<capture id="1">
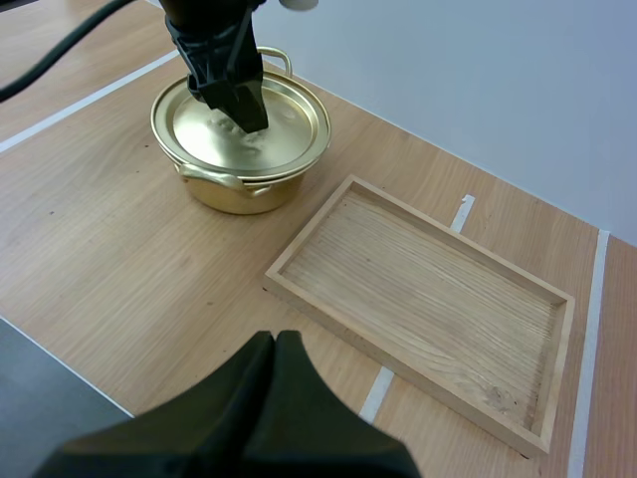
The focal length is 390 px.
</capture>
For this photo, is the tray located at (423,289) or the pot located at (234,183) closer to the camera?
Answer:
the pot
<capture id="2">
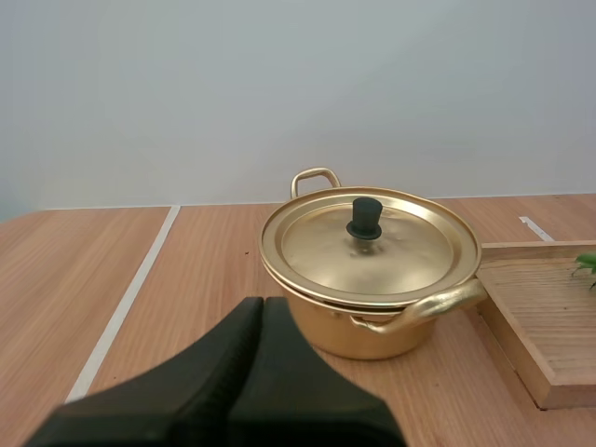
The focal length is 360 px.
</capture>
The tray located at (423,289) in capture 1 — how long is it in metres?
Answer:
0.263 metres
